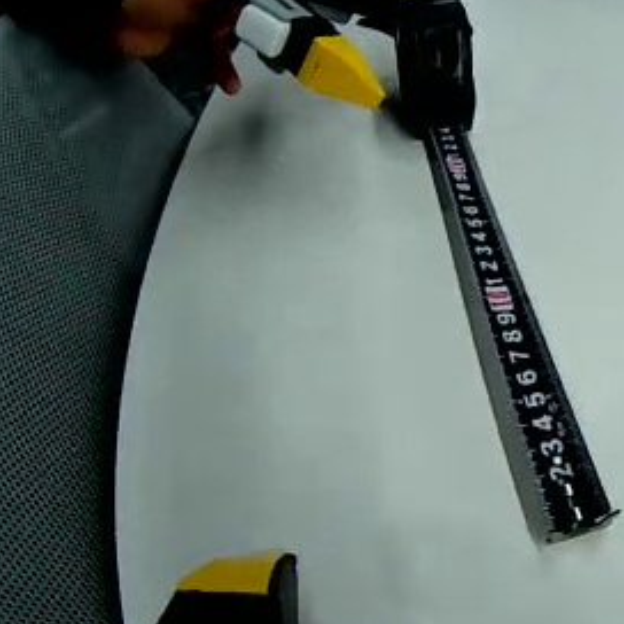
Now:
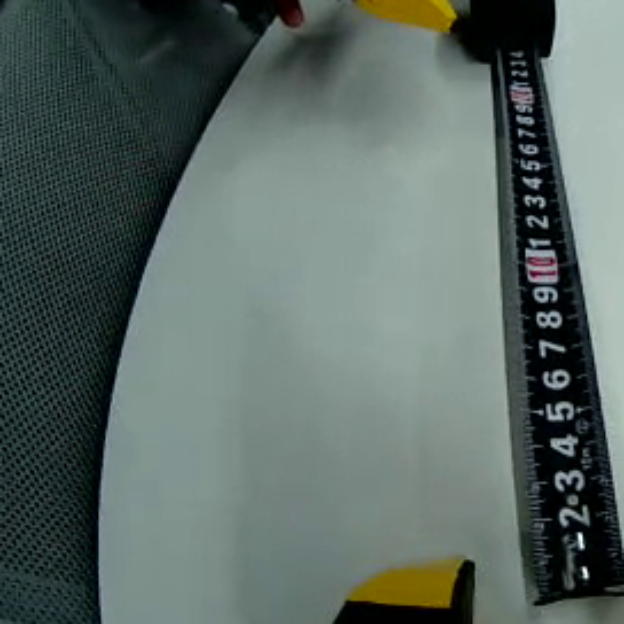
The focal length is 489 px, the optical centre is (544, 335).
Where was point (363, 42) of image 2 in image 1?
[302, 115]
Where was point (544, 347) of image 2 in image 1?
[513, 356]
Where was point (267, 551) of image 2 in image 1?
[301, 560]
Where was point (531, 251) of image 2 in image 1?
[488, 287]
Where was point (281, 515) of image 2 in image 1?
[309, 525]
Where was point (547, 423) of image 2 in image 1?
[526, 408]
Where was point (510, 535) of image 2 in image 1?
[509, 503]
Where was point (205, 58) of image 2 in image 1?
[151, 131]
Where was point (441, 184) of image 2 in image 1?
[400, 242]
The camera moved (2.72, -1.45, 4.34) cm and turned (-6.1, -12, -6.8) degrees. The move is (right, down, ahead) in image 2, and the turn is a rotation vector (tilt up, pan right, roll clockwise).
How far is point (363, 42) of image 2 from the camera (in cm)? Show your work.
Match in image 1: (302, 115)
Lens distortion: too large to triangulate
Depth by eye: about 25.8 cm
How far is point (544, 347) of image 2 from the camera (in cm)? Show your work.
Match in image 1: (513, 356)
Lens distortion: small
With the camera's turn undone = (513, 356) rotated by (6.1, 12, 6.8) degrees = (617, 306)
Disparity in x = 617 - 544 = 73 px
Pixels from centre = 617 - 544 = 73 px
Depth = (focal length * move right - pixels from centre * move ahead) / disparity = (489 * 2.72 - 73 * 4.34) / 73 = (1330.08 - 316.82) / 73 = 1013.26 / 73 = 13.9 cm
